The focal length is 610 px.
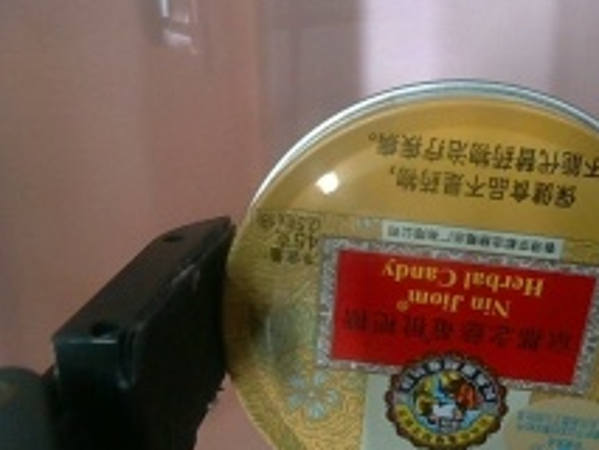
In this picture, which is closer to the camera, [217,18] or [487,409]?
[487,409]

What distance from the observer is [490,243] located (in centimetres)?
7.6

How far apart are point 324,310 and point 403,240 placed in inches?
0.58

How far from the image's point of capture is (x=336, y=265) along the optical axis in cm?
8.1

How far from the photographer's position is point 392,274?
8.0 centimetres

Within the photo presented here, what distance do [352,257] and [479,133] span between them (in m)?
0.023

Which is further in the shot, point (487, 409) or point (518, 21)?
point (518, 21)

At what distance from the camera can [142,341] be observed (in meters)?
0.069

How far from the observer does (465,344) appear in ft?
0.264

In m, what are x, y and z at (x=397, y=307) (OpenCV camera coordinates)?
(0.013, 0.011, 0.081)

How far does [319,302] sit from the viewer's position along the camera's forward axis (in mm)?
83

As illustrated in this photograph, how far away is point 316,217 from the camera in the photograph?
0.080 meters

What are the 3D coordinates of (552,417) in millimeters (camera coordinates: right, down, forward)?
(35, 27, 81)

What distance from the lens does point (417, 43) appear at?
18.5 centimetres

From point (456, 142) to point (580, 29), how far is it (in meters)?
0.128

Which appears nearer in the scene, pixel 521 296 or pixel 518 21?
pixel 521 296

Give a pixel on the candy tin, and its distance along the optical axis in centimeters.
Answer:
(462, 316), 8.0 centimeters

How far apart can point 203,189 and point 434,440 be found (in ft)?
0.468
